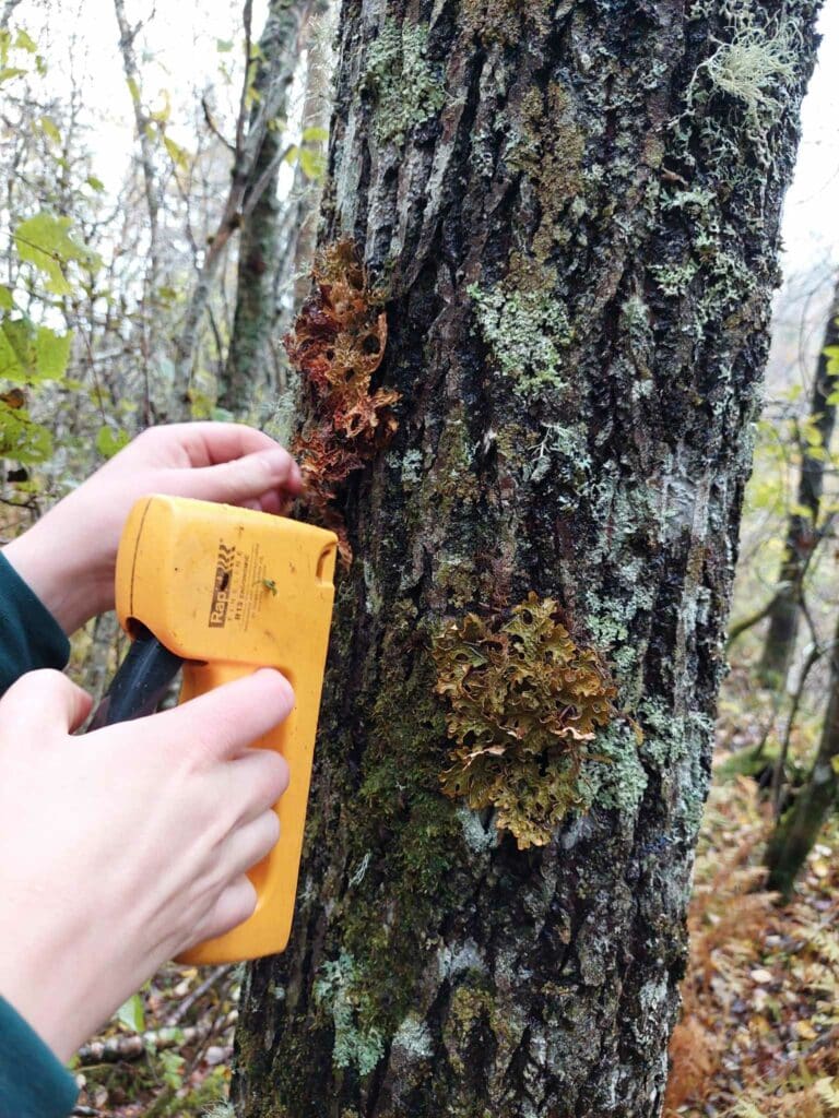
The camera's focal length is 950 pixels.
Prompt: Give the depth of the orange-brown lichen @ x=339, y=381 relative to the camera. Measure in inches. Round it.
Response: 17

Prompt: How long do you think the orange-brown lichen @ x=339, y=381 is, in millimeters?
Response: 148

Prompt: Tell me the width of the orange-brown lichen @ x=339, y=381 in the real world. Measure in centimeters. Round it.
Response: 5

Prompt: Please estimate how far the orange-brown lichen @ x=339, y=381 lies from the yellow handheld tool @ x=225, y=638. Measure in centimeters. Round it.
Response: 13

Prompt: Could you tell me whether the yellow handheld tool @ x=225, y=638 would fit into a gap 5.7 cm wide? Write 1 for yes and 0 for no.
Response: 0

